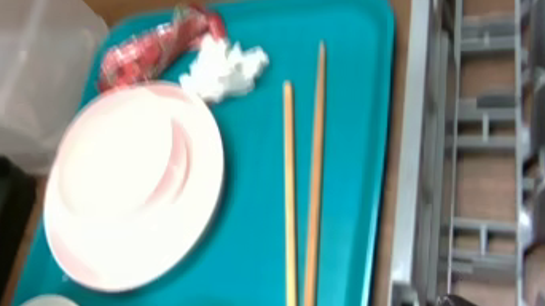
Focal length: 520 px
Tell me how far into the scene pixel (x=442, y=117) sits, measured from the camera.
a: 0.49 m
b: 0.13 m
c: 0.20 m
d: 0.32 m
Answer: d
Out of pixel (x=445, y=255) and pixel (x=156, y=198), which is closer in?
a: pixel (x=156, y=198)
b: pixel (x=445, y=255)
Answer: b
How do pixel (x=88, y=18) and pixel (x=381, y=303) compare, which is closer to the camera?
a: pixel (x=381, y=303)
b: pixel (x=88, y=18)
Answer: a
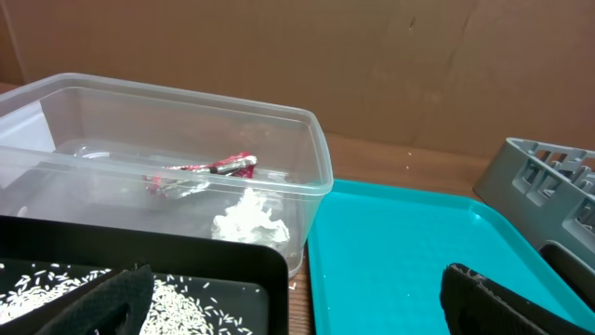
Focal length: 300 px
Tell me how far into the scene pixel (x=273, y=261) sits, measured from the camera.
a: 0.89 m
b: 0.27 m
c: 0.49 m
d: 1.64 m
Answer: b
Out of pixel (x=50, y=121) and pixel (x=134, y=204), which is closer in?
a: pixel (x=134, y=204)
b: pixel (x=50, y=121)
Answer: a
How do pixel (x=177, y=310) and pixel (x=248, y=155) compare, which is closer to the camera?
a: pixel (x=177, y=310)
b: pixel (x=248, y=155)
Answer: a
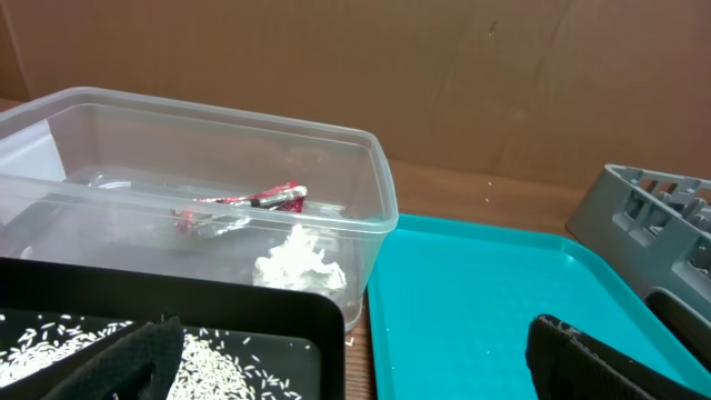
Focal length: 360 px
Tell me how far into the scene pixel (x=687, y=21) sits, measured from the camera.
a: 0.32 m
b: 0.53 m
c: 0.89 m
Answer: b
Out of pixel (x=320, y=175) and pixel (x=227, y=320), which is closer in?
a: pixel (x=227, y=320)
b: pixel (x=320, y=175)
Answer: a
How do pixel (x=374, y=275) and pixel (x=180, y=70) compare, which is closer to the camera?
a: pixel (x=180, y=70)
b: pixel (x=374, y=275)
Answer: b
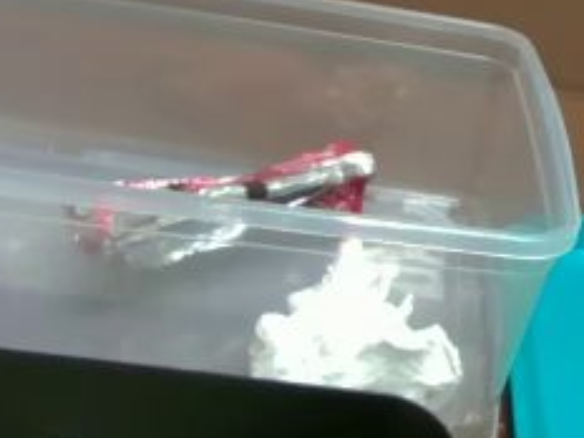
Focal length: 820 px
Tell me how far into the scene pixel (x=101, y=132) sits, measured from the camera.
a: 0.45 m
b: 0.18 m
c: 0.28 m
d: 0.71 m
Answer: a
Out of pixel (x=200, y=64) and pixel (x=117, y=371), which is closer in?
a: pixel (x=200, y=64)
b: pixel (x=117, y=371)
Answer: b
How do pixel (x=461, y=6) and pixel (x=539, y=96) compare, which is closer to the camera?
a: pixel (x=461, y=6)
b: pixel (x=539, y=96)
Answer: b
